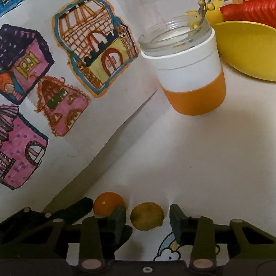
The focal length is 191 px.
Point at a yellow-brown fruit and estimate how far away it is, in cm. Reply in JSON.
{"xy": [147, 216], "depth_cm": 15.9}
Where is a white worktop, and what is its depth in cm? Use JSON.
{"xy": [259, 146], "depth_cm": 16.6}
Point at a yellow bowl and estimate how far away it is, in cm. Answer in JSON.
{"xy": [272, 49], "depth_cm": 13.7}
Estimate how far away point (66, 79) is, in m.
0.154
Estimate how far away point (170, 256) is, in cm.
14.8
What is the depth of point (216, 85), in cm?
18.9
